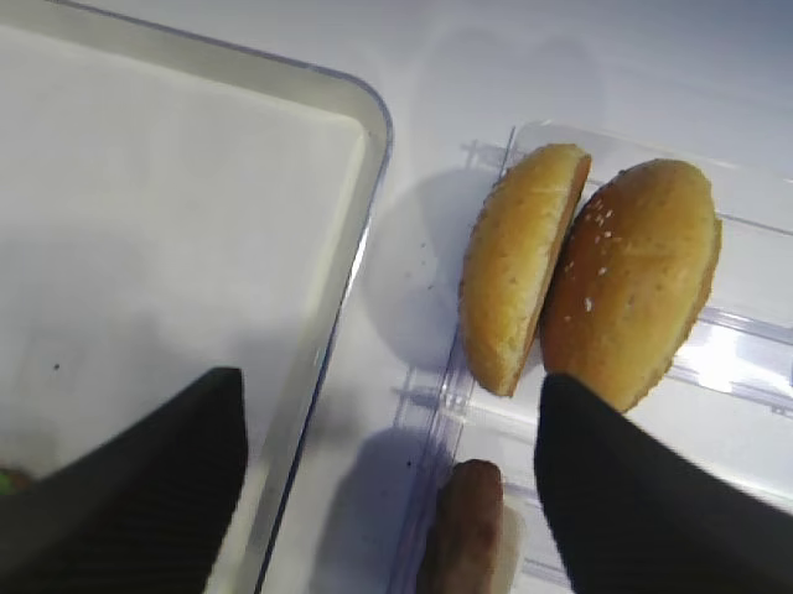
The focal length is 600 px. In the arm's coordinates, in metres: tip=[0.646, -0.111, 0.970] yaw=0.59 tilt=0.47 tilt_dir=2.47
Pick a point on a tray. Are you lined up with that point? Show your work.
Tray: pixel (191, 178)
Where the gripper would land: (448, 357)
Offset right in the picture ≈ -0.126 m
Offset up in the picture ≈ 0.085 m
Picture right, in the arm's axes = (cos(yaw), sin(yaw)) = (cos(0.59), sin(0.59)) = (0.831, 0.556)
Picture up, in the arm's axes = (-sin(yaw), cos(yaw)) = (-0.556, 0.831)
Move = offset right × picture right + offset up × picture up = -0.126 × (0.831, 0.556) + 0.085 × (-0.556, 0.831) = (-0.152, 0.001) m
Goal = tip + move = (0.646, -0.111) + (-0.152, 0.001) = (0.494, -0.110) m
Distance to move = √((-0.152)² + 0.001²) = 0.152 m
Lined up (within 0.02 m)? 0.152 ≥ 0.02, so no
